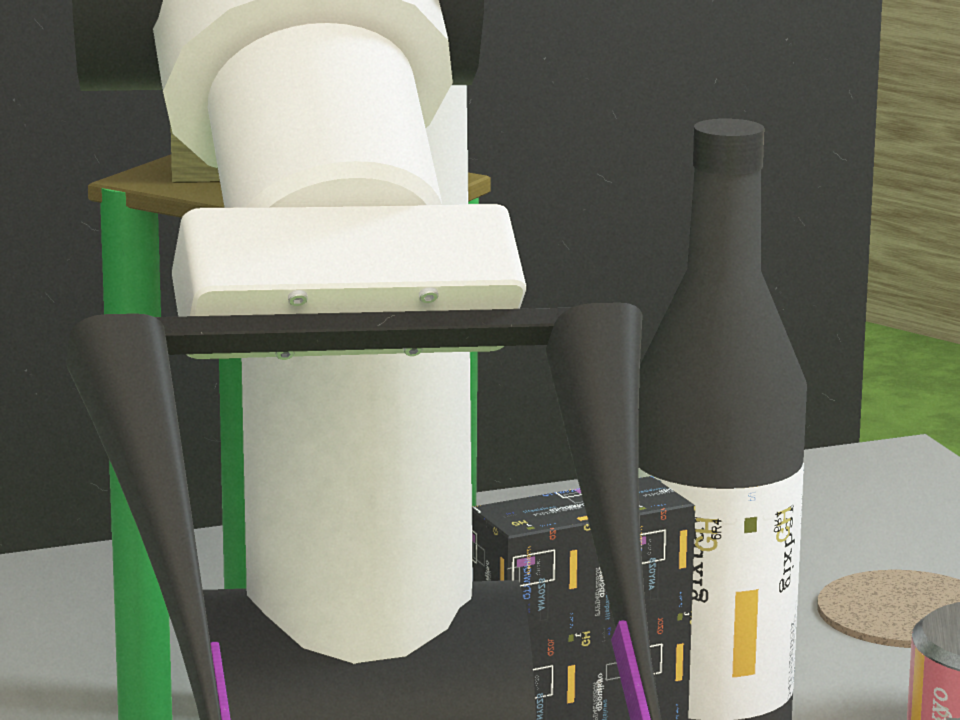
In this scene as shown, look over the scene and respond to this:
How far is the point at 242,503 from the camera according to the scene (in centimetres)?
137.6

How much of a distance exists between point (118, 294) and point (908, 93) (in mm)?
3547

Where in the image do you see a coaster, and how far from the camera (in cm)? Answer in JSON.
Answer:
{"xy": [885, 603], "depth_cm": 153.7}

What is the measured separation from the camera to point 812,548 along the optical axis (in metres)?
1.618

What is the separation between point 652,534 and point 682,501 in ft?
0.064

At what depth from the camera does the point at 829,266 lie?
72.91 inches

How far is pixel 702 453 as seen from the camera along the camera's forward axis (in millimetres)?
1283

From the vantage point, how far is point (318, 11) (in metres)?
0.788

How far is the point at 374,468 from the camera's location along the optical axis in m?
1.001

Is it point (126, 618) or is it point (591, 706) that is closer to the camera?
point (591, 706)

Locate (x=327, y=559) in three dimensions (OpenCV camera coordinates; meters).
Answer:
(-0.051, 0.067, 1.005)

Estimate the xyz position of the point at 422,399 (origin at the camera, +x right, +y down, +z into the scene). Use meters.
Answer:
(-0.019, 0.013, 1.005)

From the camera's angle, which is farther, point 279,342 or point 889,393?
point 889,393

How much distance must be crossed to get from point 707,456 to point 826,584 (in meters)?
0.310

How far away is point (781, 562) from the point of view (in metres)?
1.310

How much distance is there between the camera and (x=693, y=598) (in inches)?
51.38

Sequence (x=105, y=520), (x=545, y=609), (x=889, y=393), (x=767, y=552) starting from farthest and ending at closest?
(x=889, y=393) → (x=105, y=520) → (x=767, y=552) → (x=545, y=609)

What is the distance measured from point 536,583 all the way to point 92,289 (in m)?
0.564
